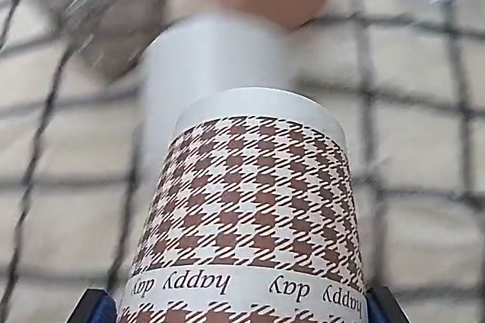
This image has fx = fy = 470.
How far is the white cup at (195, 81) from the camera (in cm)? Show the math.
Physical size ≈ 6.9 cm
Endpoints: (143, 116), (278, 26)
Apparent size = sqrt((278 - 143)^2 + (116 - 26)^2) = 162 px
Distance from the camera = focal length * physical size / apparent size = 470 * 6.9 / 162 = 20.0 cm
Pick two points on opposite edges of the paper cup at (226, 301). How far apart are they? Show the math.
Physical size ≈ 5.3 cm
Endpoints: (118, 313), (363, 286)
Apparent size = sqrt((363 - 118)^2 + (313 - 286)^2) = 246 px
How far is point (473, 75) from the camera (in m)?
0.23
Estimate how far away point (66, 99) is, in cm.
25.9
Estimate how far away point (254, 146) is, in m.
0.11
